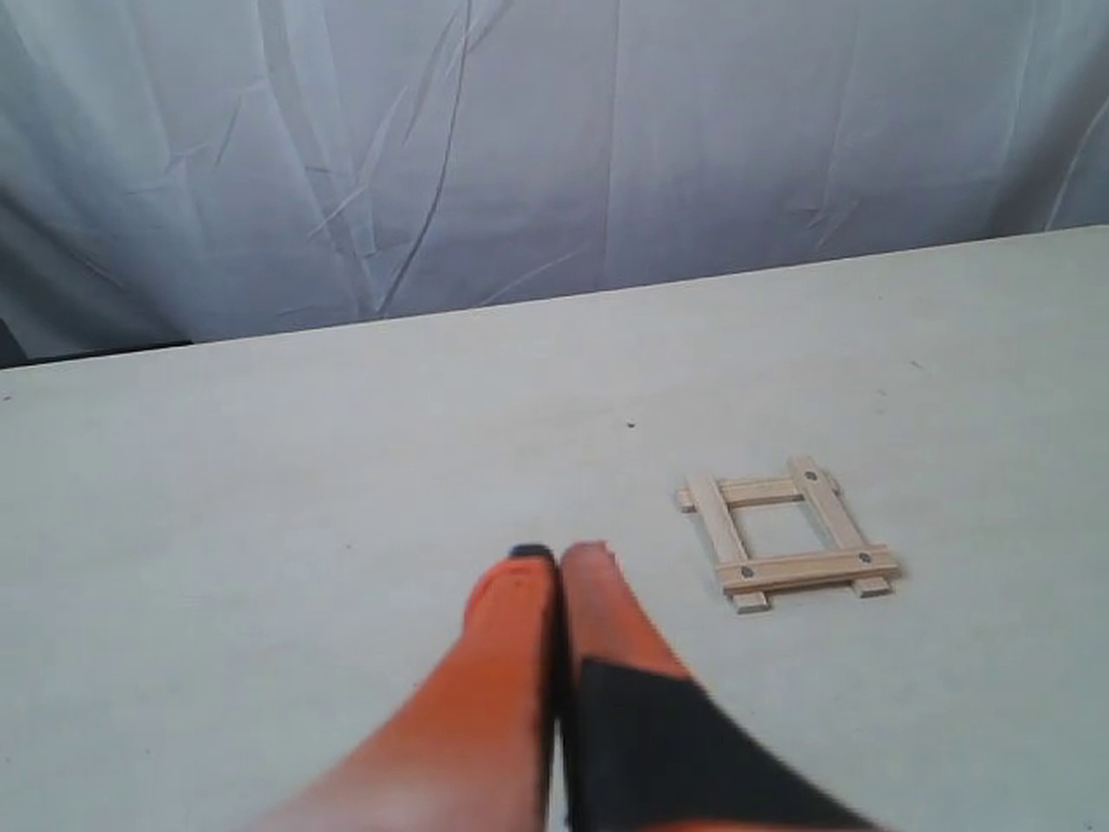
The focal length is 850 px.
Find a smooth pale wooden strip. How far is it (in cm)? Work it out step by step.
Pixel: (872, 562)
Edges: (722, 579), (894, 560)
Apparent size = √((894 − 722)² + (579 − 560)²) = 173 px
Real size ≈ 10.7 cm
Depth = focal length × real size / apparent size = 850 × 10.7 / 173 = 52.6 cm
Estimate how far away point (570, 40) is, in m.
0.776
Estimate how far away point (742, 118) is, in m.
0.864
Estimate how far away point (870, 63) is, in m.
0.851
